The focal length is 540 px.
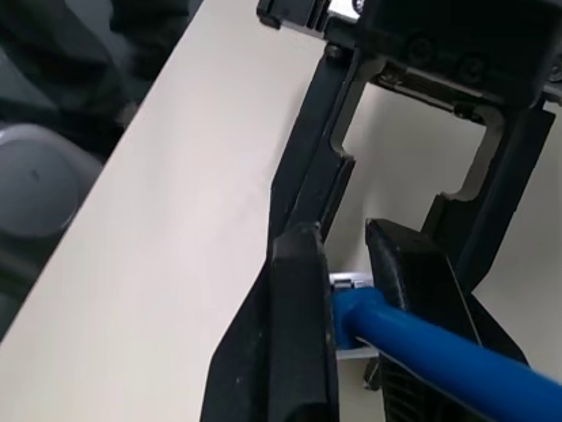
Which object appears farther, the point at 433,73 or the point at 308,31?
the point at 308,31

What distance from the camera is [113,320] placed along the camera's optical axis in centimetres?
15.5

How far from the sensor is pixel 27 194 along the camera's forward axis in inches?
11.93

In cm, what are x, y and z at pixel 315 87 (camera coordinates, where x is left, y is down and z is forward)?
(-0.8, -2.8, 12.1)

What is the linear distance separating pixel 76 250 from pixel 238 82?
0.258ft

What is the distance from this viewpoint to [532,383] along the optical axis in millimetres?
53

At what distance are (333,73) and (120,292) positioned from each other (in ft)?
0.29

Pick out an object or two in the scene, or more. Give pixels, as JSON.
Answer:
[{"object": "blue cable", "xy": [501, 387]}]

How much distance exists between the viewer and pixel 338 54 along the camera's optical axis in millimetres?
118

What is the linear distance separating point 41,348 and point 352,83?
0.11 meters

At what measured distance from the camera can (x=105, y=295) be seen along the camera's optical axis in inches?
6.26

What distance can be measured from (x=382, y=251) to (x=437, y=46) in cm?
4.1

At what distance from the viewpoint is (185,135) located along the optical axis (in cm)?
18.1

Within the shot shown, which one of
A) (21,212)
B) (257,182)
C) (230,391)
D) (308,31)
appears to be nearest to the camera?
(230,391)

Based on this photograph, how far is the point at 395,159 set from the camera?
16.8 cm

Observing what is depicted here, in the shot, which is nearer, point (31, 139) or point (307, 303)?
point (307, 303)

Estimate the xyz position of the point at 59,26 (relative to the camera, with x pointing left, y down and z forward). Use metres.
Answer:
(0.313, -0.260, 0.749)

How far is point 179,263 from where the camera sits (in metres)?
0.16
